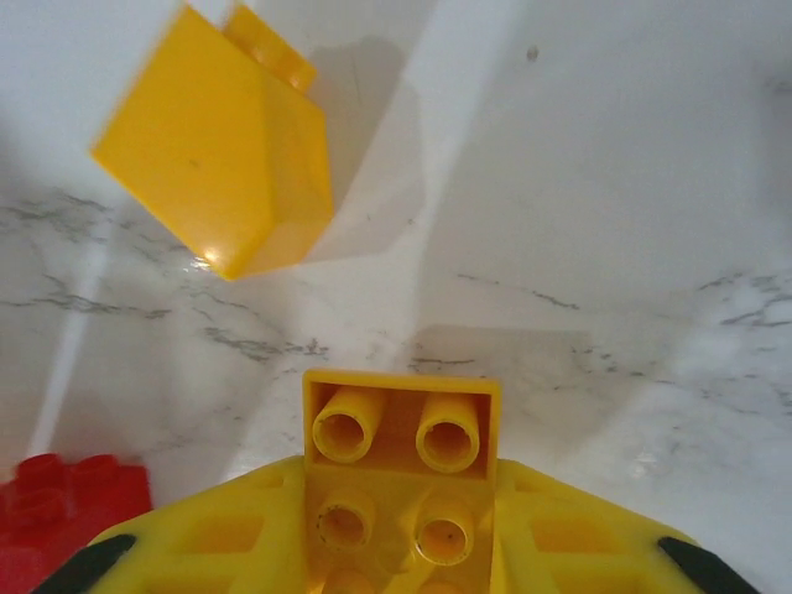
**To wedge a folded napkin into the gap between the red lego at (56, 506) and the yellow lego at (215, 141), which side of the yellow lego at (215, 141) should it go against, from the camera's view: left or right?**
Left

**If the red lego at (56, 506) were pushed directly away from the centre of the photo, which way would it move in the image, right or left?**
Left

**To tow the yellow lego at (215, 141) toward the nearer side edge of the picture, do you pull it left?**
Yes

